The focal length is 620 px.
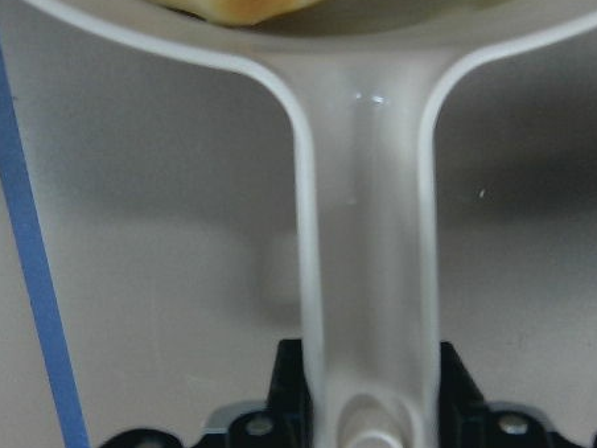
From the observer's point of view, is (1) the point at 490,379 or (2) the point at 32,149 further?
(1) the point at 490,379

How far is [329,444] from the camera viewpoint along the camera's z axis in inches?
5.46

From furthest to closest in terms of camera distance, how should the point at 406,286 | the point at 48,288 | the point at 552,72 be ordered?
1. the point at 48,288
2. the point at 552,72
3. the point at 406,286

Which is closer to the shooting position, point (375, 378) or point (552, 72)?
point (375, 378)

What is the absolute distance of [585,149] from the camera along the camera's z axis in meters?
0.21

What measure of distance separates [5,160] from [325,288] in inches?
5.15

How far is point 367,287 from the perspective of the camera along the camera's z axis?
14.9 cm

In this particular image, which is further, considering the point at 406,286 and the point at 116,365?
the point at 116,365

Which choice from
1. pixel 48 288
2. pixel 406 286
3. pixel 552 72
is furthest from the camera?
pixel 48 288

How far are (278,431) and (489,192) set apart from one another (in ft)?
0.44

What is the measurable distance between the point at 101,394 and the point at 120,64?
12.6 centimetres

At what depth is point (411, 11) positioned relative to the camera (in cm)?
18.2

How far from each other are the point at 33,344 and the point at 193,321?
0.201ft

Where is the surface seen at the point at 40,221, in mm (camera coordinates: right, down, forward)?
(-90, -1, 221)

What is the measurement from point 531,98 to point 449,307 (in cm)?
8.0

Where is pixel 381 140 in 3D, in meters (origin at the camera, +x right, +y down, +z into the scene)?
(0.020, -0.020, 0.145)

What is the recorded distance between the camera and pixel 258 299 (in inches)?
9.01

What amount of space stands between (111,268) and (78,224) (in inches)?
0.78

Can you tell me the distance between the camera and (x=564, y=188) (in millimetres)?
212

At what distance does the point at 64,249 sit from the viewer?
0.735 feet

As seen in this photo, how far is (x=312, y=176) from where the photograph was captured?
0.14 m

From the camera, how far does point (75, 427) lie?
0.815ft

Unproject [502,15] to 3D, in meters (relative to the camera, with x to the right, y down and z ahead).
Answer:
(0.056, -0.058, 0.168)
